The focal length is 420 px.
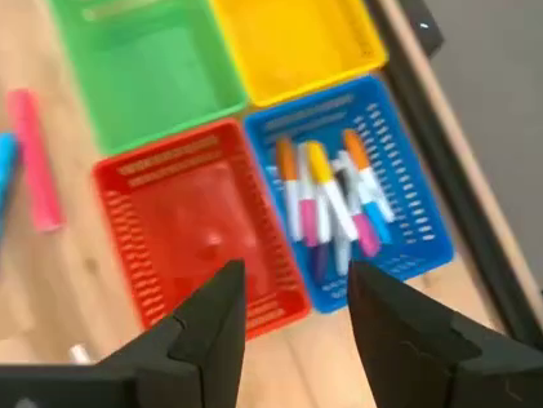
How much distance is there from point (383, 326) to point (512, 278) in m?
0.330

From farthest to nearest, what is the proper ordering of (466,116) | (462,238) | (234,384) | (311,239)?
(466,116) > (462,238) > (311,239) > (234,384)

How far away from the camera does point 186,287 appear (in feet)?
1.114

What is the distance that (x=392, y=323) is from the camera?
7.8 cm

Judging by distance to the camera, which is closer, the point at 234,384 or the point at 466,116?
the point at 234,384

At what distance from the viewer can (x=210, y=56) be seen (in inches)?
13.55

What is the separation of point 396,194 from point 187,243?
17.9cm

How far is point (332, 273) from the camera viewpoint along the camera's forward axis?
13.61 inches

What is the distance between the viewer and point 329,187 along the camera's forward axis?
0.343m

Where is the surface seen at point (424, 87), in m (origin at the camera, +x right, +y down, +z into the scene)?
(0.138, -0.105, 0.380)

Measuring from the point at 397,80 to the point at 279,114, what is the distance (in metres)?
0.130

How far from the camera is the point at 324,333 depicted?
34.7cm

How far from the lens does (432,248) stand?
1.072ft

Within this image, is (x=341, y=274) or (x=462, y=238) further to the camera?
(x=462, y=238)

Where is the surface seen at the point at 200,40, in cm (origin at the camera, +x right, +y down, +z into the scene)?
(-6.1, -14.0, 35.7)

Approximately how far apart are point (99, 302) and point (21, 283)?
64mm

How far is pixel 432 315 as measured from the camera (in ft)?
0.243

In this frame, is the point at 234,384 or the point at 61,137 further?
the point at 61,137

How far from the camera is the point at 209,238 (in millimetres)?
348

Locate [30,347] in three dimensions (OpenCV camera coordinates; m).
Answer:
(-0.188, 0.112, 0.319)

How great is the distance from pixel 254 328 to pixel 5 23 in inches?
13.31

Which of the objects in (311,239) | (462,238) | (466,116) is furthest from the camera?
(466,116)

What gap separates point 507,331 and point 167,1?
409mm
